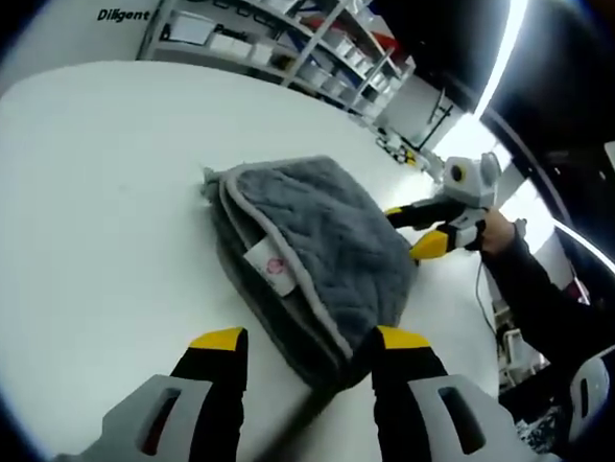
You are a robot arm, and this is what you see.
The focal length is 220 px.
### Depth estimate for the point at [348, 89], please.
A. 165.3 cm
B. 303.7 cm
B

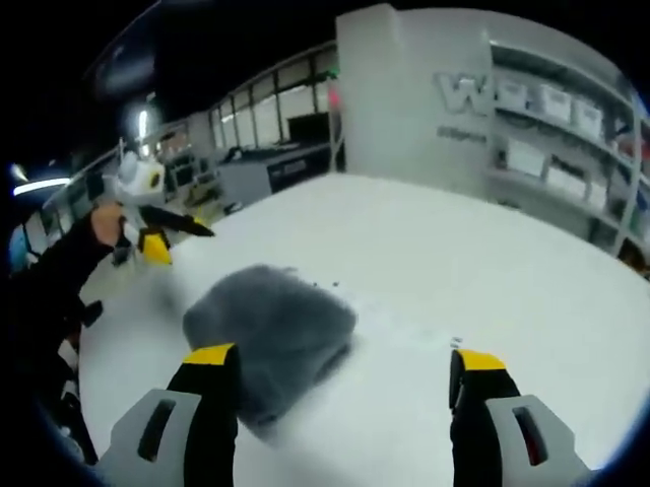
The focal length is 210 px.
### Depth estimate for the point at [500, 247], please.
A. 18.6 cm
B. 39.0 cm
B

